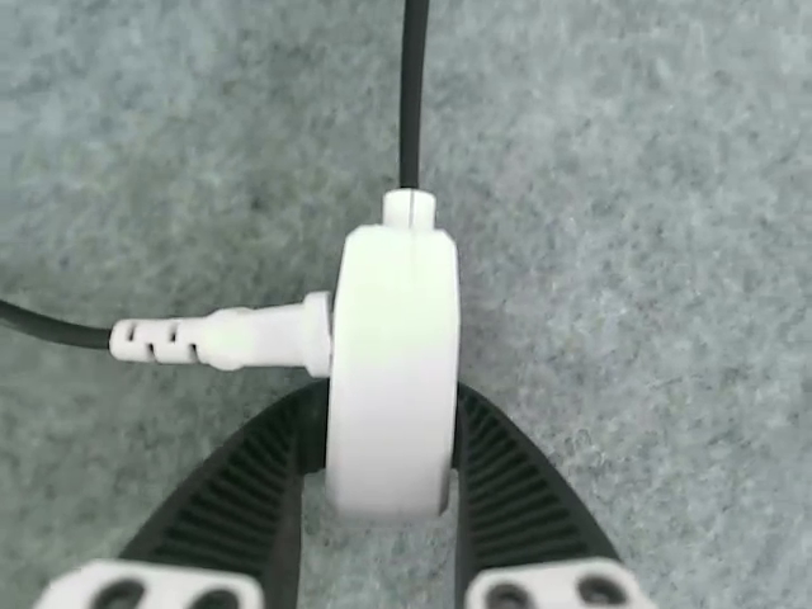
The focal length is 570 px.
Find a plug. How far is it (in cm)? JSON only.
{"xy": [242, 335], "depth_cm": 9.4}
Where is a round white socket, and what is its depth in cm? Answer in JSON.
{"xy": [395, 368], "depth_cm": 9.4}
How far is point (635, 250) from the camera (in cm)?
12.6
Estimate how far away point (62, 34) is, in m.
0.101
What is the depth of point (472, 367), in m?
0.118
